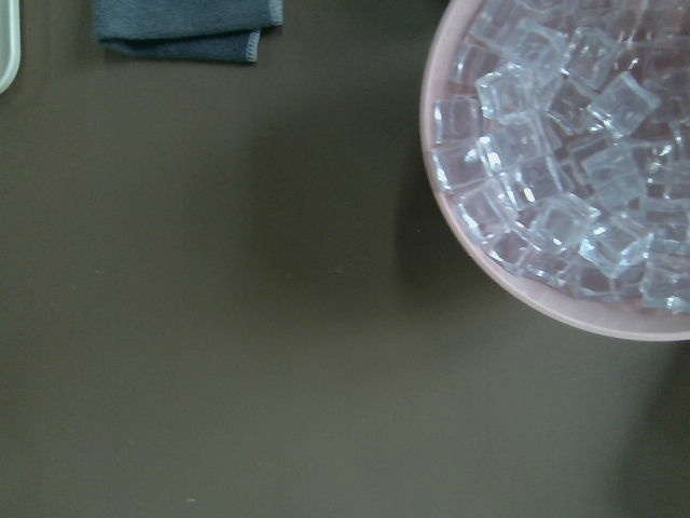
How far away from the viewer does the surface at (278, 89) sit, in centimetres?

Somewhere near 33.5 cm.

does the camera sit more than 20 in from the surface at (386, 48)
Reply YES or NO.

NO

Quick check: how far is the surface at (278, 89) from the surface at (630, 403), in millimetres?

Somewhere around 308 mm.

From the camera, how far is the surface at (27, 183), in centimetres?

About 36.7 cm.

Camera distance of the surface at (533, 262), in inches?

It's 9.9 in away.

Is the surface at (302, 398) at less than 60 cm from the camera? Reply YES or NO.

YES

